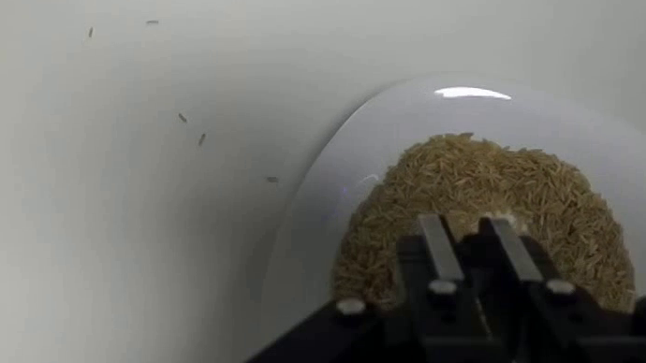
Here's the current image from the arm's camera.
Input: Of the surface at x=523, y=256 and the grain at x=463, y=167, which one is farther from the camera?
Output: the grain at x=463, y=167
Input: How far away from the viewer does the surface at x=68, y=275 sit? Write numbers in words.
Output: thirty-five centimetres
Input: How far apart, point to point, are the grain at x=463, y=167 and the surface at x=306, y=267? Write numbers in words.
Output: ten centimetres
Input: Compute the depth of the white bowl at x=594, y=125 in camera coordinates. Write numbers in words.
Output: thirty-five centimetres
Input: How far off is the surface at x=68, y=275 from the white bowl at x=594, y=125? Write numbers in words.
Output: thirty centimetres
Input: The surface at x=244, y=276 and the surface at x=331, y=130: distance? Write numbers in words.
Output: ten centimetres
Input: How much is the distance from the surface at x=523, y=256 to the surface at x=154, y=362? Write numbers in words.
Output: twenty-five centimetres
